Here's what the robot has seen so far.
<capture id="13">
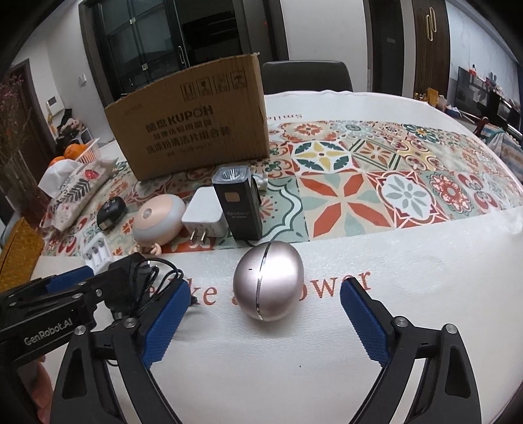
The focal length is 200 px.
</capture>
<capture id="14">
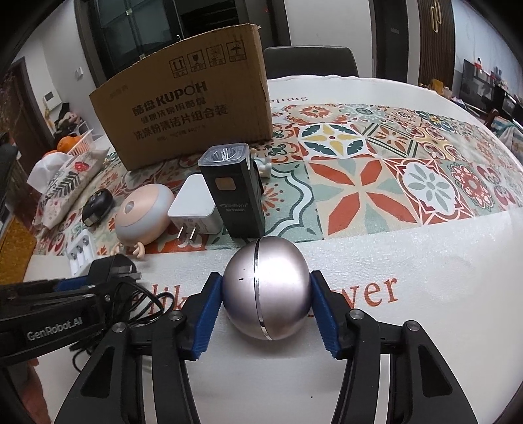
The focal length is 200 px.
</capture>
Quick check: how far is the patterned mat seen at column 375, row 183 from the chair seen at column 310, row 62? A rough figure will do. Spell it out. Seven hundred three millimetres
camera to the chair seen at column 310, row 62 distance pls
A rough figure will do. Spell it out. Five hundred sixty-six millimetres
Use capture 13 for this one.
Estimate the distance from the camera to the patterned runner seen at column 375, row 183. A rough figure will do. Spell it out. Two hundred eighteen millimetres
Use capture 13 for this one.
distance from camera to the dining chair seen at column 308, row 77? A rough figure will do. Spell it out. Six hundred thirty-four millimetres
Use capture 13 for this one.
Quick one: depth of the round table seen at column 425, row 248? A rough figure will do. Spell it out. One hundred fifty-one millimetres
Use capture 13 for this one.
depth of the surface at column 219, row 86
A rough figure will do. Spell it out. One hundred ninety-five millimetres
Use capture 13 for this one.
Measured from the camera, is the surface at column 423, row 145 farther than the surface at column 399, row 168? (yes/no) Yes
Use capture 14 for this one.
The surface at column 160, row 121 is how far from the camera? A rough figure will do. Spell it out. Two hundred seven millimetres
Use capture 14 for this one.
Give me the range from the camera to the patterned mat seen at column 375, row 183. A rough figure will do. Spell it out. One hundred seventy millimetres
